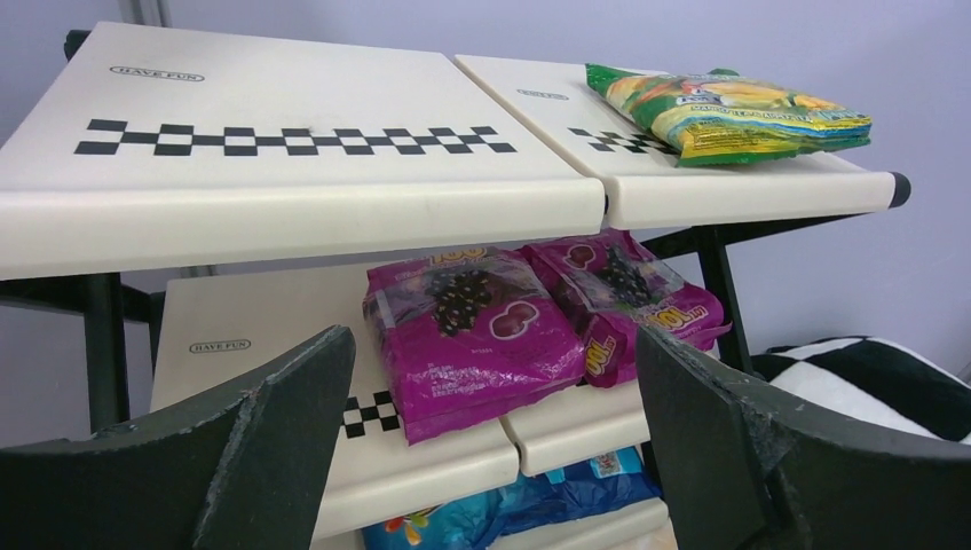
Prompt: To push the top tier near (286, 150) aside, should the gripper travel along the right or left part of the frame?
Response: left

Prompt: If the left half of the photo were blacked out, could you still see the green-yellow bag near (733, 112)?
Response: yes

